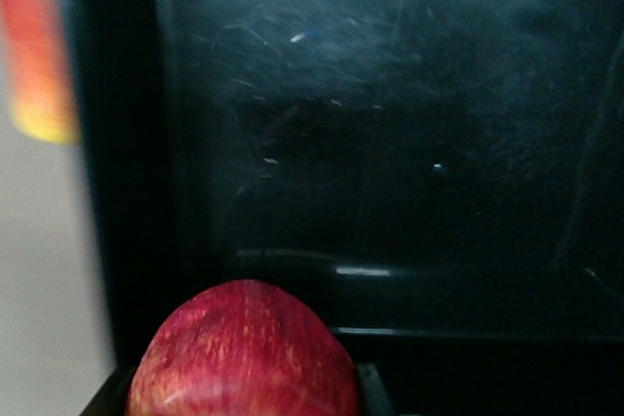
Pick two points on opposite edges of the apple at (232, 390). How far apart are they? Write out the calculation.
Real span ≈ 6.5 cm
Edge pixels: (130, 390), (358, 390)
Span in the image = 358 − 130 = 228 px
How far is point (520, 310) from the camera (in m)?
0.304
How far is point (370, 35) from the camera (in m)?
0.254
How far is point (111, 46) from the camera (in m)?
0.207
